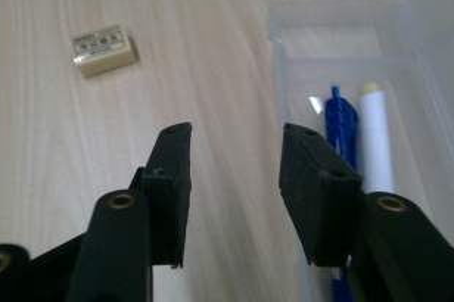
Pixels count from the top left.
Pick the farther one: the eraser at x=103, y=49 or the white stick at x=375, y=137.
The eraser, I'd say.
Range to the blue pen at x=339, y=121?
I'd estimate 6.3 inches.
The eraser at x=103, y=49 — real length?
I'd put the eraser at x=103, y=49 at 1.3 inches.
